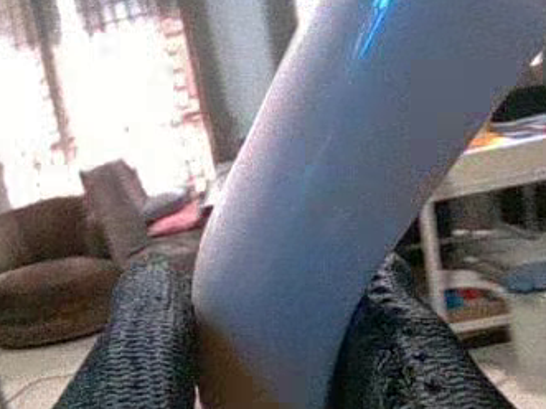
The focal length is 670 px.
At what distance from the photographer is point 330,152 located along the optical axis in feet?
0.252

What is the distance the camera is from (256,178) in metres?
0.081

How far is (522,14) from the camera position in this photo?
0.076m

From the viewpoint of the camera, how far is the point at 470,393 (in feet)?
0.220

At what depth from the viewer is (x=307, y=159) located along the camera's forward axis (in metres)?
0.077

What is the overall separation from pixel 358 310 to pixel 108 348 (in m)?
0.031

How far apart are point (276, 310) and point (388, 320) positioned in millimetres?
13

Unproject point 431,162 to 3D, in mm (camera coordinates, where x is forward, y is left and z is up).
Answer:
(79, -18, 5)

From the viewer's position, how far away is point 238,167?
86 mm

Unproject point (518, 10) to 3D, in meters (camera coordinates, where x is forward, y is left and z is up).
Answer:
(0.076, -0.026, 0.021)

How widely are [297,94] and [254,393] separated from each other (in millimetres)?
37

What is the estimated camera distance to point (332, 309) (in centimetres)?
7.9

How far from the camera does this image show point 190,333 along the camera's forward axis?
0.259ft

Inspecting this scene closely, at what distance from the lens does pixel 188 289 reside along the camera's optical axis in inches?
3.49

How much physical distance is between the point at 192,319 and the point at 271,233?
1.6 centimetres

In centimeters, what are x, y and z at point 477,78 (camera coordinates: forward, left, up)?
(7.7, -2.3, 1.4)
